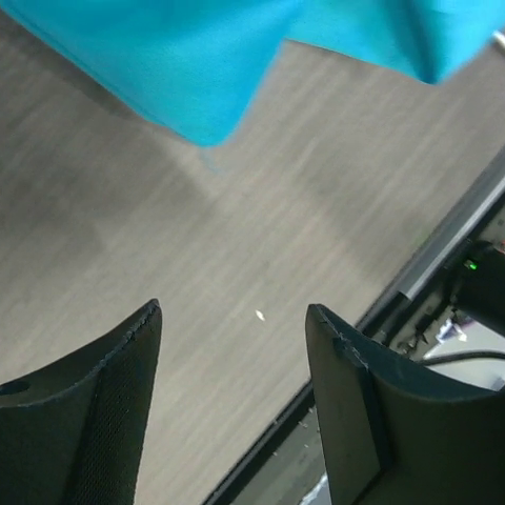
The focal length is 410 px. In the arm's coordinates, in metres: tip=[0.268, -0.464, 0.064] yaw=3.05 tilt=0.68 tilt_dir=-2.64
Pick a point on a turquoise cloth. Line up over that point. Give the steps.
Turquoise cloth: pixel (185, 62)
Going straight down, the gripper lands at: (175, 250)
Error right in the picture ≈ -0.005 m, after correcting for the viewing angle (in raw pixels, the point is right of the landing spot)
Error up in the picture ≈ 0.079 m
Picture right, in the arm's axes = (cos(yaw), sin(yaw)) = (cos(3.05), sin(3.05)) = (-0.996, 0.091)
Picture up, in the arm's axes = (-sin(yaw), cos(yaw)) = (-0.091, -0.996)
Move = error right × picture right + error up × picture up = -0.005 × (-0.996, 0.091) + 0.079 × (-0.091, -0.996) = (-0.002, -0.079) m
New position = tip + move = (0.268, -0.464) + (-0.002, -0.079) = (0.266, -0.543) m
Distance to move = √((-0.002)² + (-0.079)²) = 0.079 m
Lined up before moving (within 0.02 m)? 0.079 ≥ 0.02, so no
